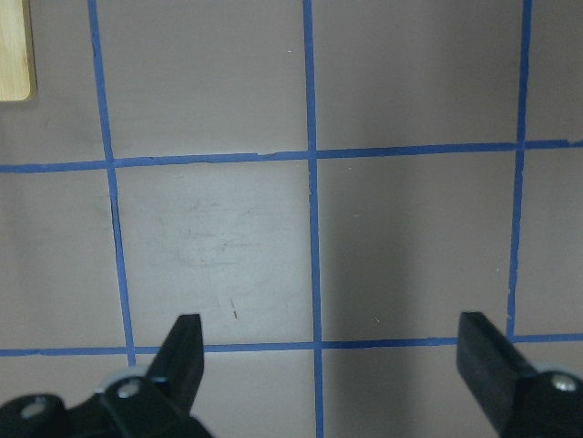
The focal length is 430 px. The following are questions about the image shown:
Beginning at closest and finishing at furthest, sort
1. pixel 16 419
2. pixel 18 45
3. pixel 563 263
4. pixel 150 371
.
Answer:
pixel 16 419 → pixel 150 371 → pixel 18 45 → pixel 563 263

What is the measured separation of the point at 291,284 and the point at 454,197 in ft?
0.718

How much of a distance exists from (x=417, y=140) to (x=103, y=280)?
0.415 meters

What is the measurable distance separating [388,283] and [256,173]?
8.16 inches

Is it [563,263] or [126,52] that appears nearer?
[126,52]

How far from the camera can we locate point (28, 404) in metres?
0.092

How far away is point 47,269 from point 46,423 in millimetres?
508

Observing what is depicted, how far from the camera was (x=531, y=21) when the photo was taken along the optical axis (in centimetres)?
46.3

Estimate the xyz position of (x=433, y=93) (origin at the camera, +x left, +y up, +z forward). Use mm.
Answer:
(-151, 139, 479)

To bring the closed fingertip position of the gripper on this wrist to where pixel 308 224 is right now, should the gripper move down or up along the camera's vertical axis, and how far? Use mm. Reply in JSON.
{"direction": "up", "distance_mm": 30}

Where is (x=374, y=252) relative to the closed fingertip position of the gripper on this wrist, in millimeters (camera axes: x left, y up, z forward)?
(-80, -3, 354)

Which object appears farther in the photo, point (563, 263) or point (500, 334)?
point (563, 263)

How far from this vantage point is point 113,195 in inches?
20.00

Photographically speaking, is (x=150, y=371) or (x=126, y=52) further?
(x=126, y=52)

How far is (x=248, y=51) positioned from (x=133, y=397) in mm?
442

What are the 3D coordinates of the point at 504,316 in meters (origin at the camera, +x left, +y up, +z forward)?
(-0.253, -0.122, 0.525)

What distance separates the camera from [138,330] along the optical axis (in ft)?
1.766

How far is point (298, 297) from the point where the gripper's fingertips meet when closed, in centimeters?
37.2

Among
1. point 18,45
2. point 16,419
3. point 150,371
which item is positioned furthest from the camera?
point 18,45

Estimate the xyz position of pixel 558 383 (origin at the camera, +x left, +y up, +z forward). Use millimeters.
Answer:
(-59, -38, 97)

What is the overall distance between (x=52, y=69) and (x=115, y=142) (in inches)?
4.16

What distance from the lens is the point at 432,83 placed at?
477 millimetres

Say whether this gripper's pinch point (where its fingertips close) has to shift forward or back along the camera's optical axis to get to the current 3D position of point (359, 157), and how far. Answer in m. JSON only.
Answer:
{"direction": "forward", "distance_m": 0.334}

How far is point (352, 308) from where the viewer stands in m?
0.527

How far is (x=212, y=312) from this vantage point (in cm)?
53.2

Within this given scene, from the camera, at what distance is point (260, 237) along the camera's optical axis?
51.3 centimetres

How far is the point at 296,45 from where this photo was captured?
473 millimetres
